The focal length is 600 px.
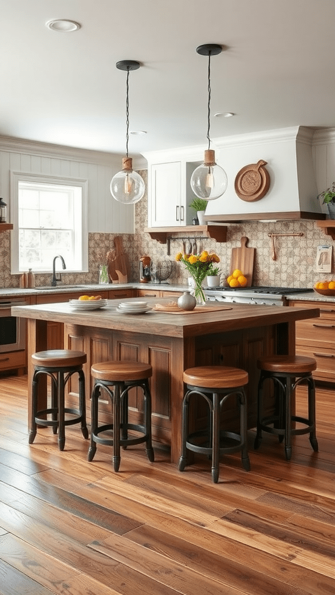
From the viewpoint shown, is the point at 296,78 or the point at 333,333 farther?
the point at 333,333

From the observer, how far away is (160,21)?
3381 mm

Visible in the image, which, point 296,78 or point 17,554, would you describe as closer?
point 17,554

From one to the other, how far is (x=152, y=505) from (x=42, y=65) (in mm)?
2988

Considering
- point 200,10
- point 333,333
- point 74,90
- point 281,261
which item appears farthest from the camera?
point 281,261

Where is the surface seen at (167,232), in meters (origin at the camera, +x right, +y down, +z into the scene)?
(0.00, -0.82, 7.54)

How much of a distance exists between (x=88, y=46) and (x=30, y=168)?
343 cm

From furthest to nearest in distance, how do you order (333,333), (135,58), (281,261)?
(281,261) > (333,333) > (135,58)

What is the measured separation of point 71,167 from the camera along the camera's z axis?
7469 mm

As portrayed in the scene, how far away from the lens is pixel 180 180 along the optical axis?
286 inches

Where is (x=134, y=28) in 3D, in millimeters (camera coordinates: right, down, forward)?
(-193, -1559, 3480)

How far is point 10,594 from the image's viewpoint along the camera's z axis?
86.0 inches

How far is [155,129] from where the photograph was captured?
20.2 feet

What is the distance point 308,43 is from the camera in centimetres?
368

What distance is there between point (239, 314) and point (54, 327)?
120 inches

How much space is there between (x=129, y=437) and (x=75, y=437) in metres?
0.40

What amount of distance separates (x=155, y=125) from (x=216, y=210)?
48.9 inches

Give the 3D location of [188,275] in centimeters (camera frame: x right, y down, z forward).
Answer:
(26, -28, 764)

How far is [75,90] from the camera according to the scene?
186 inches

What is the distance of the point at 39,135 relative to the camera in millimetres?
6508

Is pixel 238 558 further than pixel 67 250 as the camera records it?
No

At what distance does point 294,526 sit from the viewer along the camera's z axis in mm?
2752

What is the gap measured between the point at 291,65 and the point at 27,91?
6.84 ft
